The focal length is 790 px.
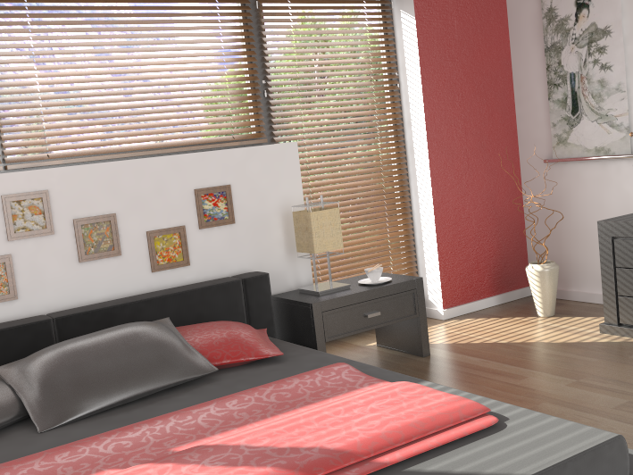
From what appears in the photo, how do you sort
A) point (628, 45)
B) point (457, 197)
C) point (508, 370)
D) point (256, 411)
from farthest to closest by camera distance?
1. point (457, 197)
2. point (628, 45)
3. point (508, 370)
4. point (256, 411)

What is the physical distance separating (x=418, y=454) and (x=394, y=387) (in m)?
0.44

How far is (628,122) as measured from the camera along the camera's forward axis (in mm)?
4582

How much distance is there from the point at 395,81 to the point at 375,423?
3.09 metres

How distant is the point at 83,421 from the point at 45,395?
0.17 m

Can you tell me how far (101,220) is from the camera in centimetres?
365

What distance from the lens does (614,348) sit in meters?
3.98

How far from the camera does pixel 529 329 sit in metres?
4.53

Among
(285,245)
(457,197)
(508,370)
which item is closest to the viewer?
(508,370)

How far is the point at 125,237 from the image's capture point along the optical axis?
12.2 feet

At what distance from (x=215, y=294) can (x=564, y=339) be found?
188 cm

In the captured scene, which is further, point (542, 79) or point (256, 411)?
point (542, 79)

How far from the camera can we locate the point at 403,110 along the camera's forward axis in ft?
16.4

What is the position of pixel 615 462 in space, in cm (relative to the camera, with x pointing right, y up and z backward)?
(79, -59, -211)

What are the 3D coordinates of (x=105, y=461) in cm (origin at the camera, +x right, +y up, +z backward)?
(-61, -64, -227)

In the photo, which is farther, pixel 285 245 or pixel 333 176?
pixel 333 176

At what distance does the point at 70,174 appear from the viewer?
3571 mm

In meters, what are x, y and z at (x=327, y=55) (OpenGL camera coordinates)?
(0.06, 1.07, -4.66)

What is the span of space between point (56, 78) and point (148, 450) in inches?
87.5

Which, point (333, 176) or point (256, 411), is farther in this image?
point (333, 176)

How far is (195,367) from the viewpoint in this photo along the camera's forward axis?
3057 mm

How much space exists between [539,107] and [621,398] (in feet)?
7.81

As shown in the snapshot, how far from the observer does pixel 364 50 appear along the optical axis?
479cm
